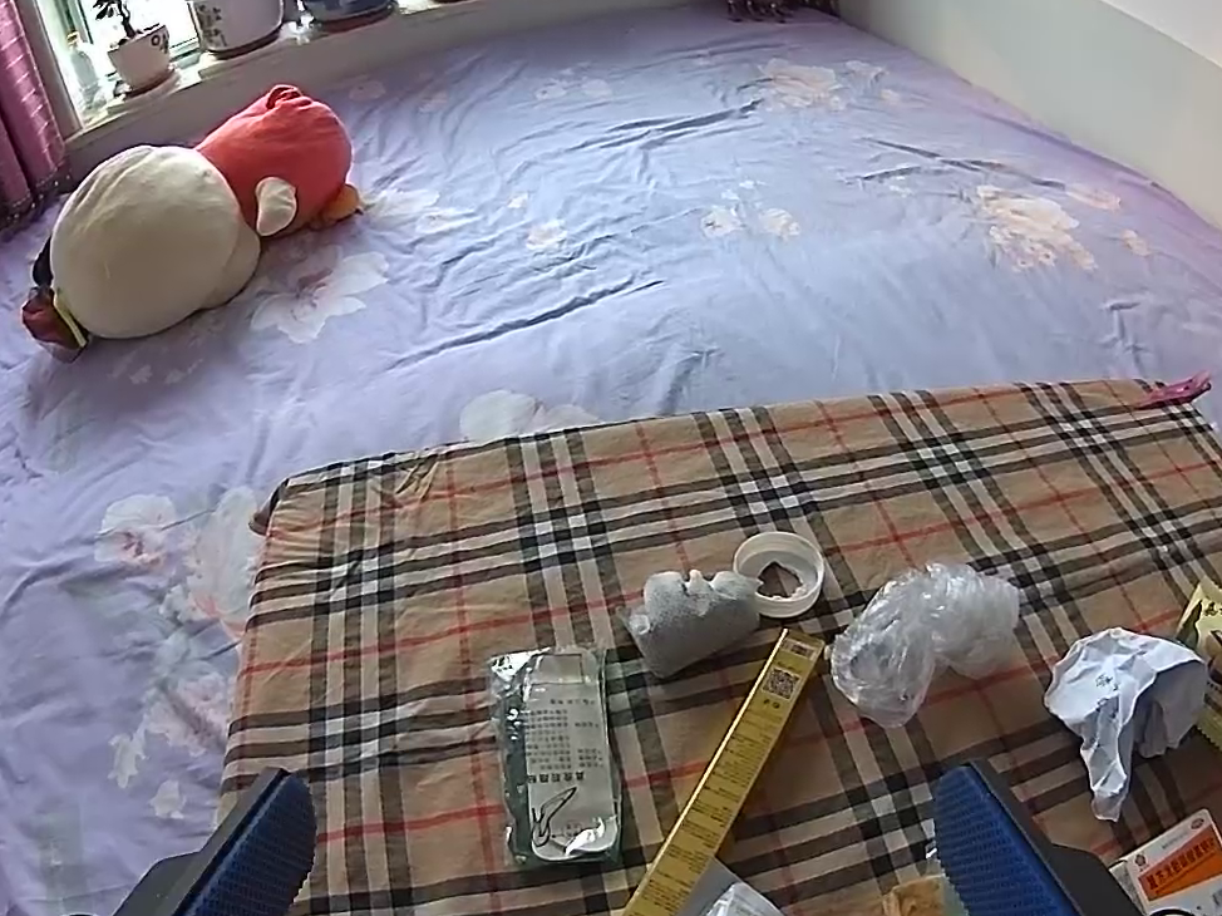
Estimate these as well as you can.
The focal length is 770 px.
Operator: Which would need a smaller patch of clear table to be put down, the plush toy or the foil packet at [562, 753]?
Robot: the foil packet
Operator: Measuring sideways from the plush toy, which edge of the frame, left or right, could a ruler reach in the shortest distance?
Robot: left
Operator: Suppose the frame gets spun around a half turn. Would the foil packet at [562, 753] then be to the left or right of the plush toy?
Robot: left
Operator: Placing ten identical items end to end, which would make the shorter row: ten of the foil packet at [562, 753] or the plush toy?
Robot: the foil packet
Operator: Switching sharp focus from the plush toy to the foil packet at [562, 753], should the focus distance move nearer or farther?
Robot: nearer
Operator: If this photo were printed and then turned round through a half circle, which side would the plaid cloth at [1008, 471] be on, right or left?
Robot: left
